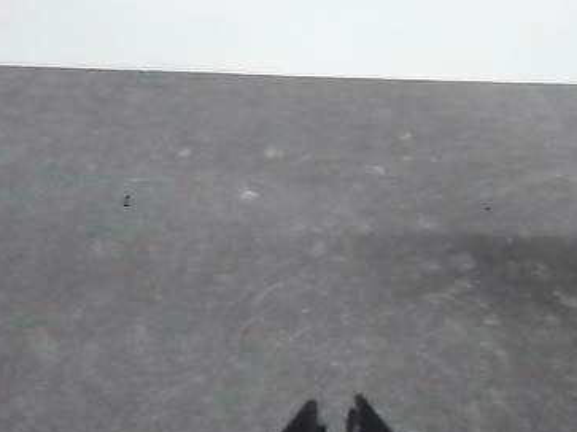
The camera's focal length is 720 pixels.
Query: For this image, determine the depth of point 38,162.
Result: approximately 20.4 inches
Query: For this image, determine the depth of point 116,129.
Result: approximately 22.9 inches
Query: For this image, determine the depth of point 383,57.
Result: approximately 28.1 inches
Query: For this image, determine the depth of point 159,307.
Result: approximately 14.4 inches
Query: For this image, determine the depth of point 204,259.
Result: approximately 16.1 inches
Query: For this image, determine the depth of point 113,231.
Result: approximately 17.1 inches
